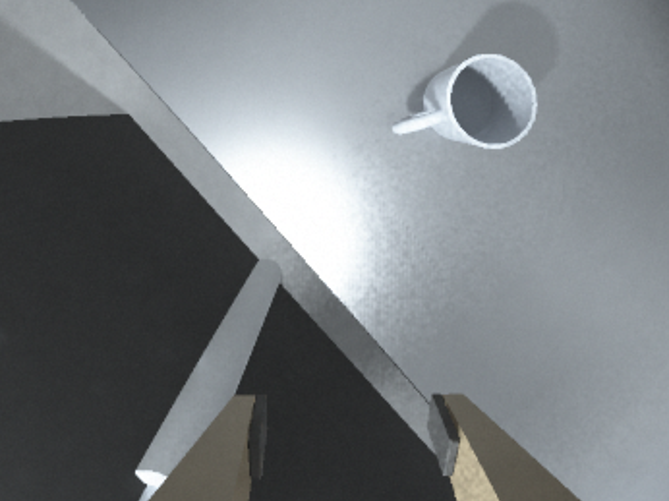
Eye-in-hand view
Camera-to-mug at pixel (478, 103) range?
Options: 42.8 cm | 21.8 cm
42.8 cm
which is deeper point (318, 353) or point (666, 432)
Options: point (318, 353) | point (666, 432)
point (318, 353)
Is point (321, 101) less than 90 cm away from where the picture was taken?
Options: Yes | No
Yes
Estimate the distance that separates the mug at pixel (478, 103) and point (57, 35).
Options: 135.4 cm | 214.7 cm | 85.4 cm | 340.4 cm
135.4 cm
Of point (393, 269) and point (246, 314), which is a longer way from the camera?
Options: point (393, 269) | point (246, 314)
point (246, 314)
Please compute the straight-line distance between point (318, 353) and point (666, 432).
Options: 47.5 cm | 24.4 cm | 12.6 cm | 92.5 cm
92.5 cm
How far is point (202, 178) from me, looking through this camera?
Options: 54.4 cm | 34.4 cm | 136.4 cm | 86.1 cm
136.4 cm
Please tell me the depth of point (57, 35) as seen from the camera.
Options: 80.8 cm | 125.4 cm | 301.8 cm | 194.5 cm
125.4 cm
